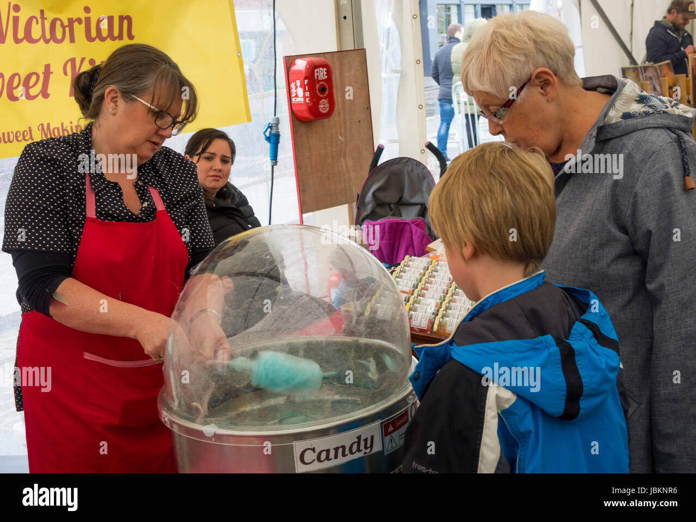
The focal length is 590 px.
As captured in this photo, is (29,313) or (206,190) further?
(206,190)

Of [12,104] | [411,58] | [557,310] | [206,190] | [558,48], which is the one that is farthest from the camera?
[411,58]

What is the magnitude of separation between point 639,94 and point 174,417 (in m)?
1.31

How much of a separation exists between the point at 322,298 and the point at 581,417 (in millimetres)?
560

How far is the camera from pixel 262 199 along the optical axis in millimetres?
4115

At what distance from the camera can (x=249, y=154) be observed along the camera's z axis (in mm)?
3912

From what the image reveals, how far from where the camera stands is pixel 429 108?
8.49 metres

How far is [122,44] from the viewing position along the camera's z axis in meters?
2.74

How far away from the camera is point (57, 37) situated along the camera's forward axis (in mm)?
2504

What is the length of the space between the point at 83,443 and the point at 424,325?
101 cm

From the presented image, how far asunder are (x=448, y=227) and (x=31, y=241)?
99 cm

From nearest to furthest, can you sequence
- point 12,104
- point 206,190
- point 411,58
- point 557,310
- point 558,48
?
point 557,310 < point 558,48 < point 12,104 < point 206,190 < point 411,58

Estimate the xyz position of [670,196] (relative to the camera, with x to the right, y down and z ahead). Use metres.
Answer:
(0.71, -0.14, 1.31)

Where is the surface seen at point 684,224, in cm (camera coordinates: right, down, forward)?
(74, -8, 129)

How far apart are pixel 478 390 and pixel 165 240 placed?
1019 mm

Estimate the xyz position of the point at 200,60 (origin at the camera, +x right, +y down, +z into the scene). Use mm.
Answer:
(-760, -1031, 3042)

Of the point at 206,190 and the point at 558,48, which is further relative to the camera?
the point at 206,190

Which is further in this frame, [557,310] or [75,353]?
[75,353]

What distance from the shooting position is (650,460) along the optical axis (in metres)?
1.46

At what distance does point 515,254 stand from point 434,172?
16.6 ft

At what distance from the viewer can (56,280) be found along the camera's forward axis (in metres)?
1.42

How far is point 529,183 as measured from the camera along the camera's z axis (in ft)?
3.72

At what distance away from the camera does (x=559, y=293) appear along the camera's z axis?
114cm
